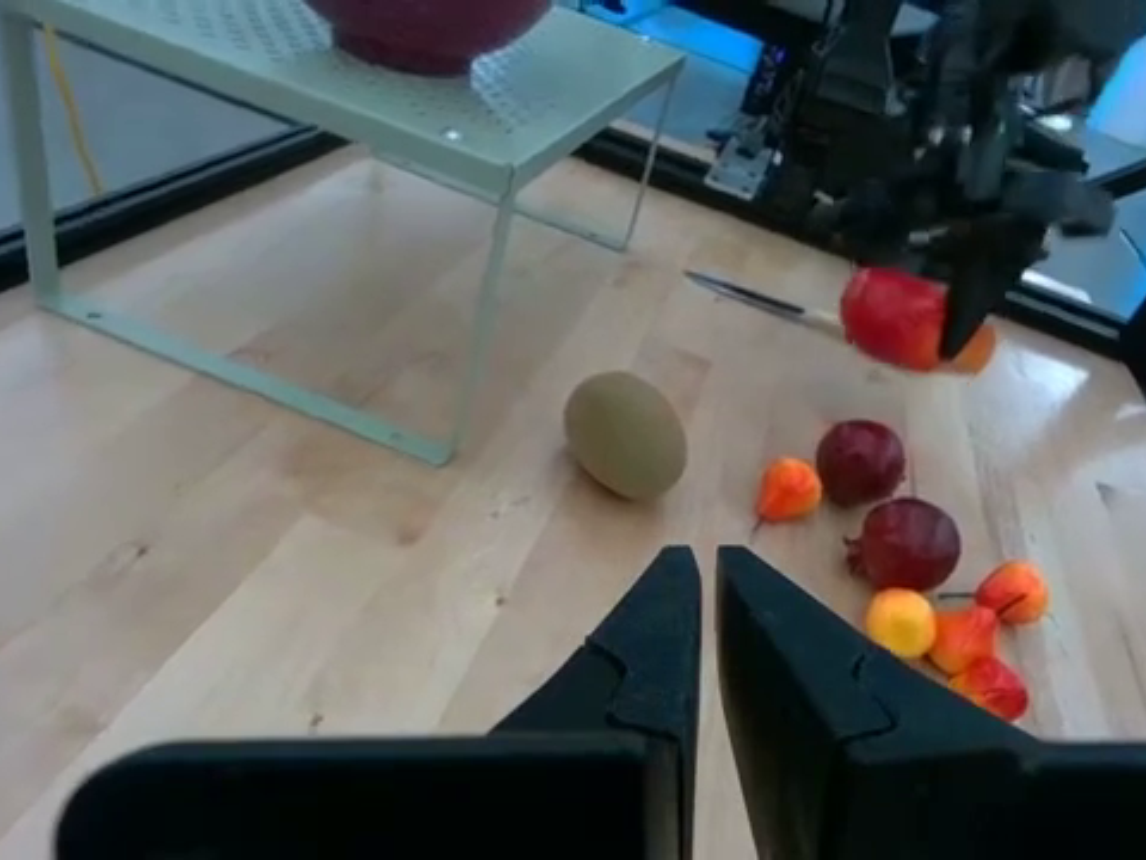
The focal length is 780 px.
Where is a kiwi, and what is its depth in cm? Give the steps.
Position in the image: (626, 438)
Endpoints: (577, 387), (674, 483)
Span in the image = √((674 - 577)² + (483 - 387)²) = 136 px
Actual span ≈ 6.8 cm
Depth = focal length × actual span / span in the image = 780 × 6.8 / 136 = 39.0 cm
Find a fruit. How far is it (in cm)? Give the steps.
Position in the image: (858, 457)
Endpoints: (817, 463), (903, 463)
Span in the image = 903 - 817 = 86 px
Actual span ≈ 4.5 cm
Depth = focal length × actual span / span in the image = 780 × 4.5 / 86 = 40.8 cm
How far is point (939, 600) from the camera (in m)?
0.40
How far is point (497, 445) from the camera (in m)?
0.40
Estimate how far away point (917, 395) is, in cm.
56.8
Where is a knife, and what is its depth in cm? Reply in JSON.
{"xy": [822, 321], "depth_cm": 61.6}
